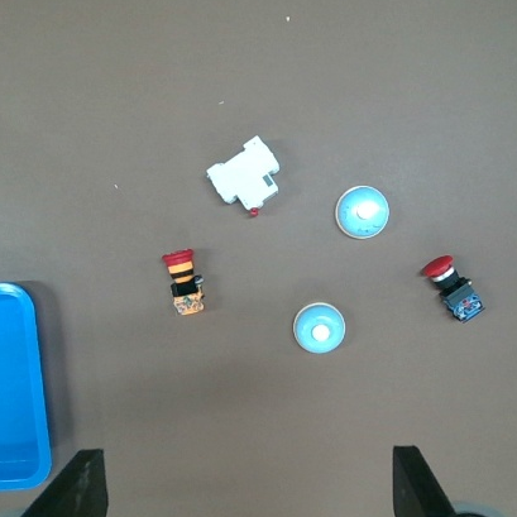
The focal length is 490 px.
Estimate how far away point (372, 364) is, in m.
0.621
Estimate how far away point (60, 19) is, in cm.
59.3
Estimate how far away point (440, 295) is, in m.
0.611
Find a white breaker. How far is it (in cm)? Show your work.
Position in the image: (244, 176)
Edge pixels: (221, 197), (276, 160)
Apparent span = √((276 - 221)² + (197 - 160)²) = 66 px
Real span ≈ 7.7 cm
Depth = focal length × real span / apparent span = 490 × 7.7 / 66 = 57.2 cm
